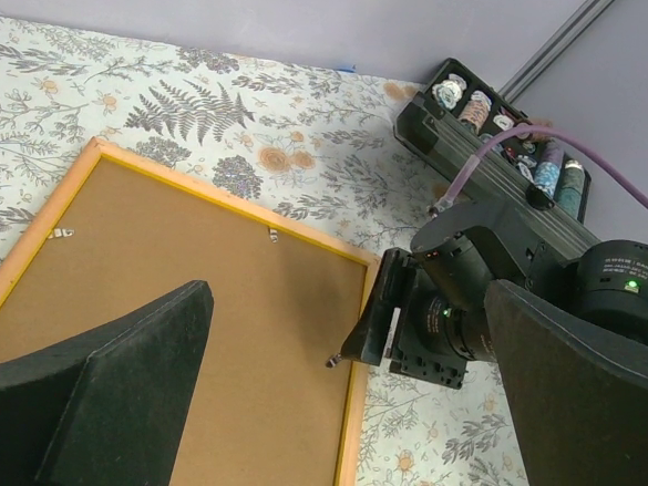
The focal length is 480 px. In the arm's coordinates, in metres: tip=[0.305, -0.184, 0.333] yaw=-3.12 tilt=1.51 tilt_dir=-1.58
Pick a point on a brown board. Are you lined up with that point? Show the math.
Brown board: at (157, 237)
Where the gripper would land if lowered vertically: (169, 455)
Offset right in the picture: about -0.054 m
Offset up in the picture: about 0.192 m
Picture right, in the arm's axes = (cos(yaw), sin(yaw)) = (cos(-3.12), sin(-3.12)) = (-1.000, -0.022)
Picture up, in the arm's axes = (-sin(yaw), cos(yaw)) = (0.022, -1.000)
Move = offset right * picture right + offset up * picture up = -0.054 * (-1.000, -0.022) + 0.192 * (0.022, -1.000) = (0.058, -0.191) m
Target = tip + move = (0.305, -0.184) + (0.058, -0.191) = (0.363, -0.375) m
Distance to move = sqrt(0.058^2 + (-0.191)^2) = 0.200 m
Lined up (within 0.02 m)? 0.200 >= 0.02, so no
